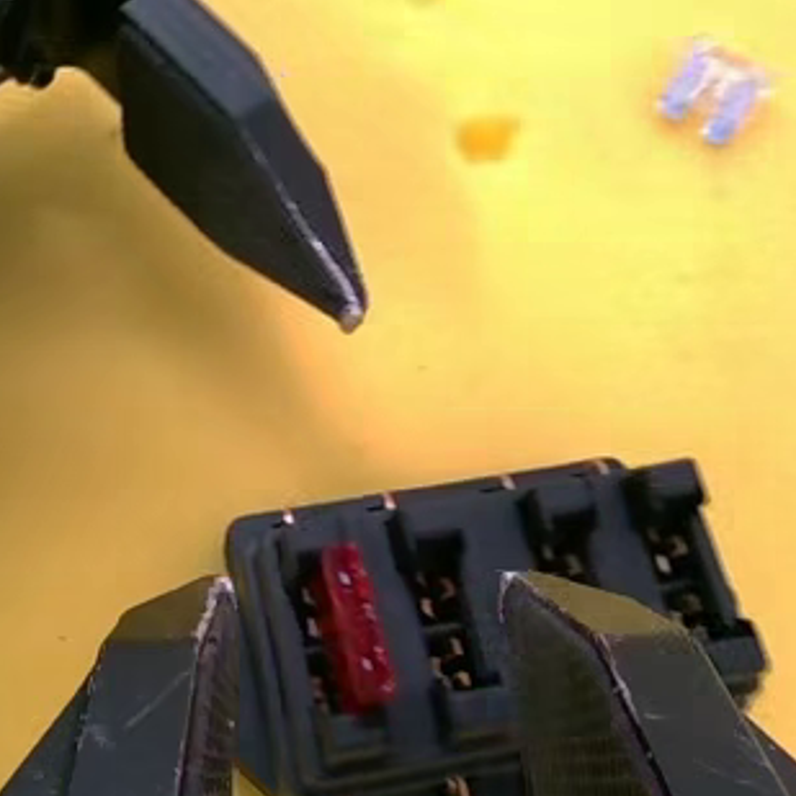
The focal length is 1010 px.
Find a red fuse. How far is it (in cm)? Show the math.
Position in the image: (341, 593)
Opposite edges: (331, 547), (371, 709)
Size in the image = sqrt((371 - 331)^2 + (709 - 547)^2) = 167 px
Real size: about 2.2 cm
Depth = focal length * real size / size in the image = 1010 * 2.2 / 167 = 13.3 cm
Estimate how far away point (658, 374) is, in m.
0.176
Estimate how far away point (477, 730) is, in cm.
13.1
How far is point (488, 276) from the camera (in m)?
0.180
